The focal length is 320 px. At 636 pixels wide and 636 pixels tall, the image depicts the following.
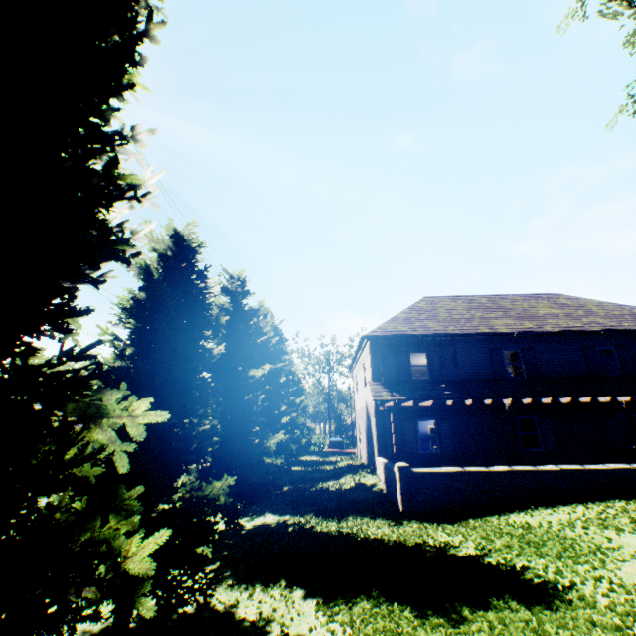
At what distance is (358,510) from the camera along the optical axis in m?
11.8

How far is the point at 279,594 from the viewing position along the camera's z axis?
7.20 metres

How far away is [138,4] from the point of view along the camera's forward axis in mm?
3984

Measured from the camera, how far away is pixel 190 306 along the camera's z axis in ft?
27.3

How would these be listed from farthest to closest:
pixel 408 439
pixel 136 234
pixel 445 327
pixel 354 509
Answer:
pixel 445 327, pixel 408 439, pixel 354 509, pixel 136 234

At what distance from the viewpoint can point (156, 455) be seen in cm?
674

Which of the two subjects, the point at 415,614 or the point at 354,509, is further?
the point at 354,509

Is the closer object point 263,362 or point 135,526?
point 135,526

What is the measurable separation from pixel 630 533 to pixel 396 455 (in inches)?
264

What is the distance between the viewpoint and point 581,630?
4438 millimetres

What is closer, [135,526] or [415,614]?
[135,526]

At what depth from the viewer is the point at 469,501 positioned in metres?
10.4

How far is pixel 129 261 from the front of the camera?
10.5 feet

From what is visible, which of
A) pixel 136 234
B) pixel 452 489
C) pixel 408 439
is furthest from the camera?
pixel 408 439

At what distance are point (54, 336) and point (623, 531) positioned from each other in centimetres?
1195

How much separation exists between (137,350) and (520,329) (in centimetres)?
1834

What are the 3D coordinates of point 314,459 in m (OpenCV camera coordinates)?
(-0.30, 12.09, 27.16)

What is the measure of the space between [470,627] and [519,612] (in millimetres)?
853

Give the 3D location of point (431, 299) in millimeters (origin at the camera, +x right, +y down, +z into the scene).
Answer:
(8269, -1336, 23109)

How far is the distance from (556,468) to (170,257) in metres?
13.8

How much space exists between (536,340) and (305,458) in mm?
20465

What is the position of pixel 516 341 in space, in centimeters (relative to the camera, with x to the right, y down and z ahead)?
(1079, 127, 1731)

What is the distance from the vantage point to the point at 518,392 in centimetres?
1548
